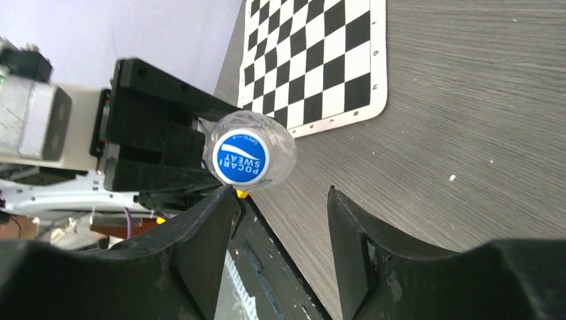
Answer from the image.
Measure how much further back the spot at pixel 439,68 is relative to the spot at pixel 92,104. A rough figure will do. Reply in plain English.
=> About 48mm.
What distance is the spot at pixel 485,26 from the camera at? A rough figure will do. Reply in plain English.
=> Looks like 219mm.
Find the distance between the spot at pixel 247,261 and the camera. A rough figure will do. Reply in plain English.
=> Somewhere near 456mm.
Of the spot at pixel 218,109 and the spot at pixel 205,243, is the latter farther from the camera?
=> No
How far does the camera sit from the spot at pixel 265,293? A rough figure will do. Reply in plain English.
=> Around 403mm.
